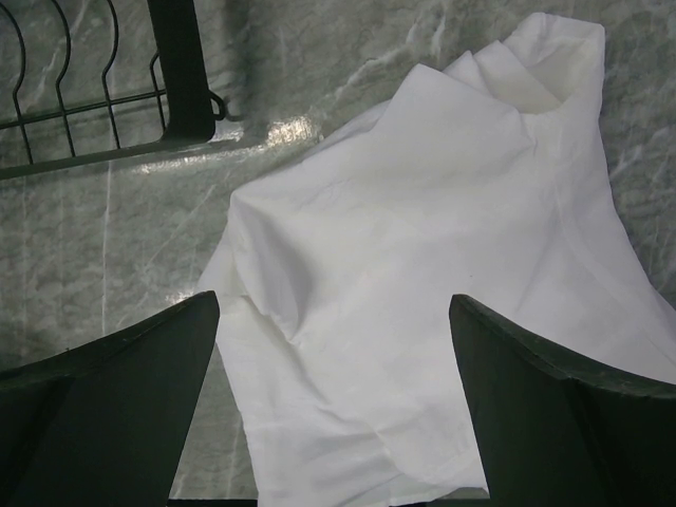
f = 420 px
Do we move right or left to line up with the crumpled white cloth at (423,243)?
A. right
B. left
A
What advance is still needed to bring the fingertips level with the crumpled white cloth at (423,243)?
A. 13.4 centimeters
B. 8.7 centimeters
B
